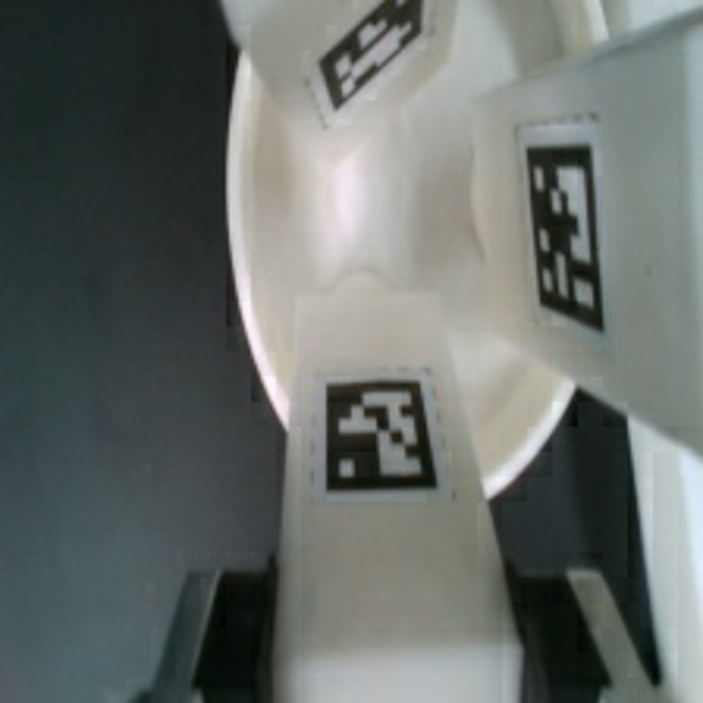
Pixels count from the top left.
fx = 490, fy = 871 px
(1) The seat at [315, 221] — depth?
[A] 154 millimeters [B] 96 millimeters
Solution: [A]
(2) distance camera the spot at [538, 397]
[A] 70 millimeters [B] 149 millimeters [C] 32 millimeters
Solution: [B]
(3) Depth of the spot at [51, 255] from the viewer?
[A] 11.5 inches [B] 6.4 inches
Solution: [B]
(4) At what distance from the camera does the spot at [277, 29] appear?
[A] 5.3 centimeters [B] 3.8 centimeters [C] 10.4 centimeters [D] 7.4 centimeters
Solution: [D]
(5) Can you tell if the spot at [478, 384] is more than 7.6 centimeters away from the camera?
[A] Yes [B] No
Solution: [A]
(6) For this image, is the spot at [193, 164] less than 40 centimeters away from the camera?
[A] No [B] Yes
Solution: [B]
